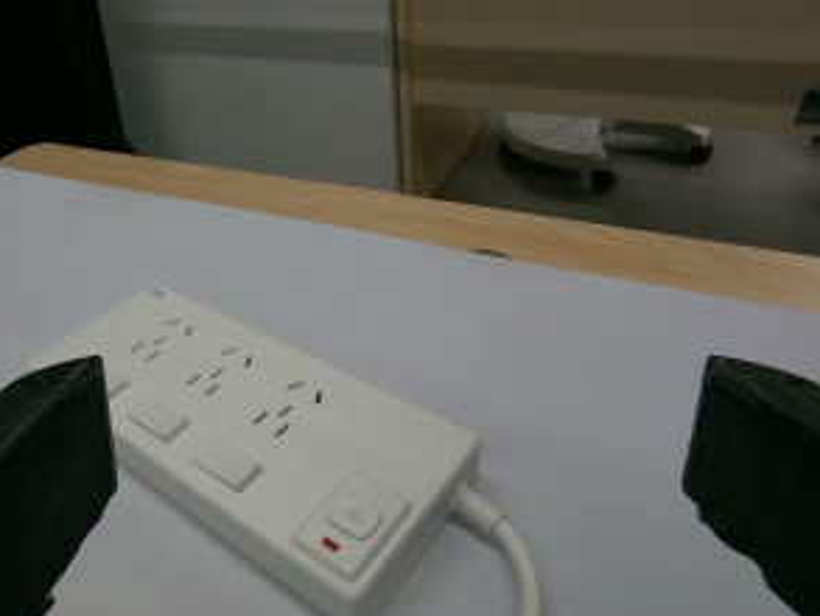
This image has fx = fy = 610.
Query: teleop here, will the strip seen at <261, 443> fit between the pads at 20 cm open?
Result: yes
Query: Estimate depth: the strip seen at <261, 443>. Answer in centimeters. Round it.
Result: 25 cm
